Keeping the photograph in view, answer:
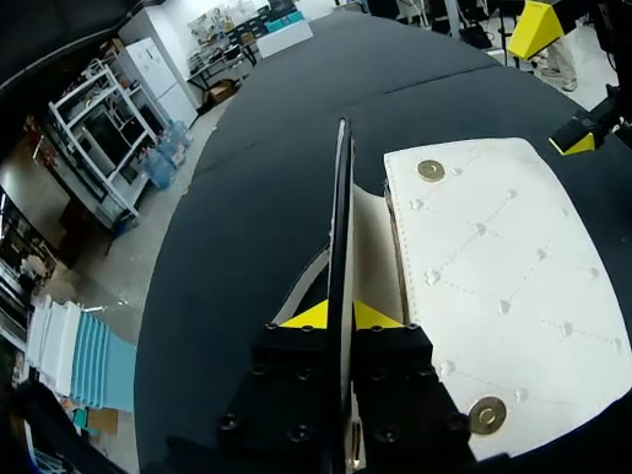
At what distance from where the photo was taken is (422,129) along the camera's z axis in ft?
0.949

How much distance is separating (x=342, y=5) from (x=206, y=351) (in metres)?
5.420

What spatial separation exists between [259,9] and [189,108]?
94.22 inches

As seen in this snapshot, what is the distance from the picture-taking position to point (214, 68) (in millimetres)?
4282

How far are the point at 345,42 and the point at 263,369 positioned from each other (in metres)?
1.007

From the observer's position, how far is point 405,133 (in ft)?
0.982

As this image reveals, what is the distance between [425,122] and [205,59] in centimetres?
574.7

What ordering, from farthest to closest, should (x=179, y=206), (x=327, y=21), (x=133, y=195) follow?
(x=133, y=195) → (x=327, y=21) → (x=179, y=206)

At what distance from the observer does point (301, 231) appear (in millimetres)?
274

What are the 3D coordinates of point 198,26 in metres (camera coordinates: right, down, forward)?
(-2.625, -4.223, 3.649)

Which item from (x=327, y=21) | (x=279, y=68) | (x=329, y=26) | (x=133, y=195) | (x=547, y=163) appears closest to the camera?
(x=547, y=163)

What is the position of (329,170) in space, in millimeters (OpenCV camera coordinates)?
(16, -83, 316)

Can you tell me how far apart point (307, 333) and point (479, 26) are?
2.272 metres

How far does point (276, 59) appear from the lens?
97.2 cm

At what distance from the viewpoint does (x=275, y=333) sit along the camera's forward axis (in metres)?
0.090

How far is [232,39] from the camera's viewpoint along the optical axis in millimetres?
3880

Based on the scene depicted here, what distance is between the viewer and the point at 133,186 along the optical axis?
3.019 metres

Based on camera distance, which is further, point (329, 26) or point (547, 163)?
point (329, 26)

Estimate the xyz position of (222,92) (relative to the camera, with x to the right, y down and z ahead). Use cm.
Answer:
(-196.9, -284.3, 444.1)

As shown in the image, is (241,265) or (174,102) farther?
(174,102)

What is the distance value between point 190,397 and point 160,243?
7.438 feet

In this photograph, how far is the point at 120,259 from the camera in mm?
2319

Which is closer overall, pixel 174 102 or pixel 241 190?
pixel 241 190
